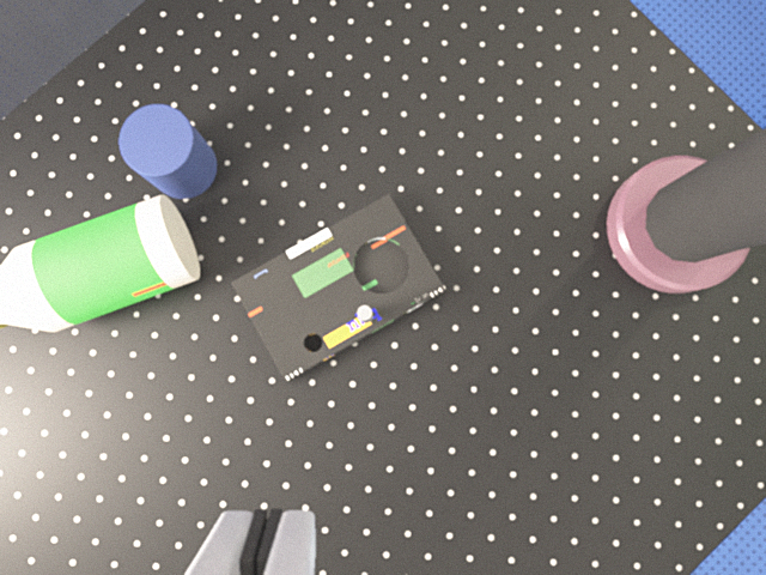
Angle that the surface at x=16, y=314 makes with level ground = 50 deg
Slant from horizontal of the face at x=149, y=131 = 0 deg
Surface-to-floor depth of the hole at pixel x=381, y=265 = 5 mm
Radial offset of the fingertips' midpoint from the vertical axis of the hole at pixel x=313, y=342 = 52 mm
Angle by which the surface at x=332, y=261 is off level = 0 deg
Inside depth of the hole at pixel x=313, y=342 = 13 mm
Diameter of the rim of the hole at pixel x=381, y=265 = 37 mm
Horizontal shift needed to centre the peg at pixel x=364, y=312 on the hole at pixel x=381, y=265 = 35 mm
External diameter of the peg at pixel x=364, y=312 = 9 mm
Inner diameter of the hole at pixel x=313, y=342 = 12 mm
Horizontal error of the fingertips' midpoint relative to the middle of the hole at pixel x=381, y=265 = 99 mm
